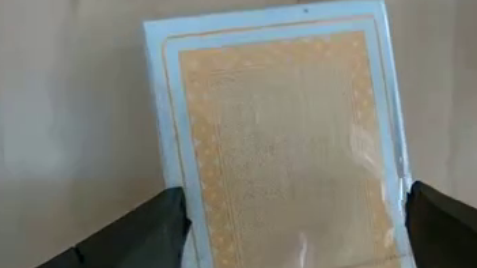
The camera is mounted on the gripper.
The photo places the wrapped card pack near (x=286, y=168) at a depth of 12 centimeters.
